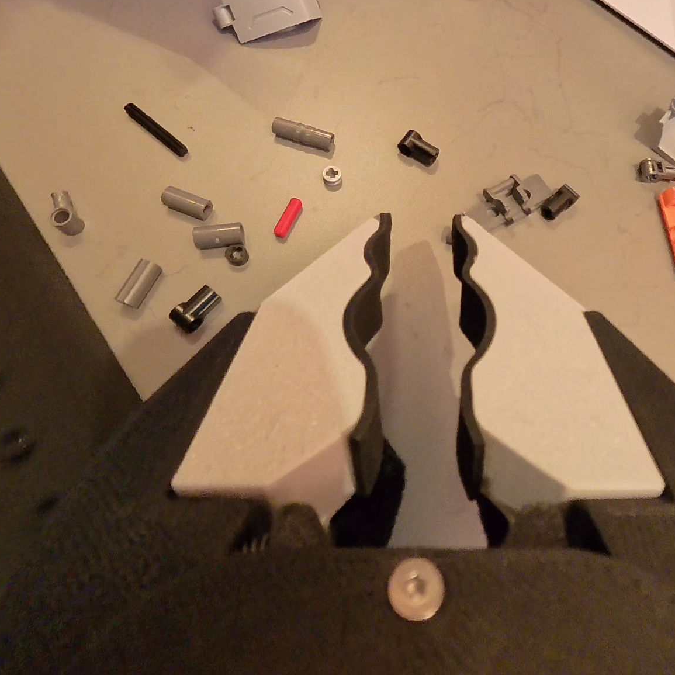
Operator: What is the depth value of the grey tabletop at 407,43?
Robot: 19.7 cm
Operator: Depth reading at the red pin at 287,217?
Robot: 17.6 cm
Operator: The black axle at 156,129 is how far from the camera?
Robot: 18.8 cm
Operator: Tell me how far it is between the black axle at 156,129 and the spot at pixel 211,24.
Robot: 6.2 cm
Operator: What's the distance to the spot at pixel 141,414 from the camera position?
Robot: 8.2 cm
Operator: Estimate the distance that separates the red pin at 287,217 and the grey tabletop at 407,43.
Robot: 10.5 cm
